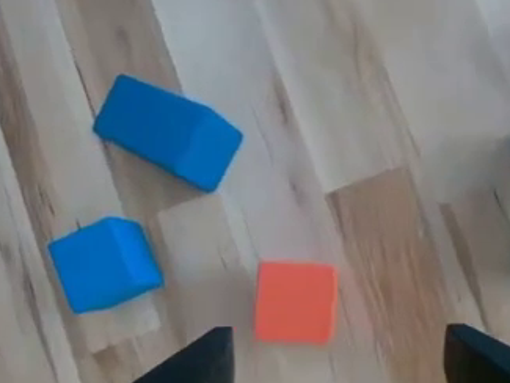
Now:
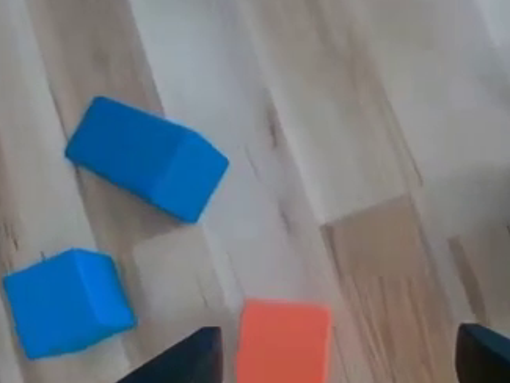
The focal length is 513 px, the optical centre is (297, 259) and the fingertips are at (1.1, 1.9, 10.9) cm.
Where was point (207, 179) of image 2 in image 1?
[224, 153]
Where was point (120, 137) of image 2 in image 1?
[143, 115]
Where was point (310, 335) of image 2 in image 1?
[318, 292]
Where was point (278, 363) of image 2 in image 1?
[290, 316]
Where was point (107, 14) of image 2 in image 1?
out of view
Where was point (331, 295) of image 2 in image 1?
[336, 256]
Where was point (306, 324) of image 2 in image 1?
[314, 281]
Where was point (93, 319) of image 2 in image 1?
[127, 279]
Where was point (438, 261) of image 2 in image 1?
[431, 224]
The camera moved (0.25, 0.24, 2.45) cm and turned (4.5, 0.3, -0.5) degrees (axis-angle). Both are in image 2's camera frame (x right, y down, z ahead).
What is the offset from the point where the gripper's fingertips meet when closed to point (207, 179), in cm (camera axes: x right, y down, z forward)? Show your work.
Same point in image 1: (224, 153)
Lens distortion: small
Without the rotation = (224, 153) rotated by (-4.5, -0.3, 0.5) degrees = (223, 194)
Shift in x = 223 - 207 = 16 px
Pixels from centre = 223 - 297 = -74 px
Depth = (focal length × move right - pixels from centre × move ahead) / shift = (513 × 0.25 - (-74) × 2.45) / 16 = (128.25 - (-181.3)) / 16 = 309.55 / 16 = 19.3 cm
Right of the camera = (x - centre x) × depth / focal length = (207 - 297) × 19.3 / 513 = -3.4 cm
Down from the camera = (y - centre y) × depth / focal length = (179 - 259) × 19.3 / 513 = -3.0 cm
From the fingertips = (right, down, depth) - fingertips = (-3.4, -3.0, 19.3) - (1.1, 1.9, 10.9) = (-4.5, -4.9, 8.4) cm
Between the fingers? no
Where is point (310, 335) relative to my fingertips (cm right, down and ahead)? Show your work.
Same point in image 1: (318, 292)
Lens distortion: small
Without the rotation = (318, 292) rotated by (-4.5, -0.3, 0.5) degrees = (315, 333)
Shift in x = 315 - 310 = 5 px, too small to triangulate
Depth by eye ≈ 16.6 cm
Right of the camera = (x - centre x) × depth / focal length = (310 - 297) × 16.6 / 513 = 0.4 cm
Down from the camera = (y - centre y) × depth / focal length = (335 - 259) × 16.6 / 513 = 2.5 cm
From the fingertips = (right, down, depth) - fingertips = (0.4, 2.5, 16.6) - (1.1, 1.9, 10.9) = (-0.7, 0.6, 5.7) cm
Between the fingers? no
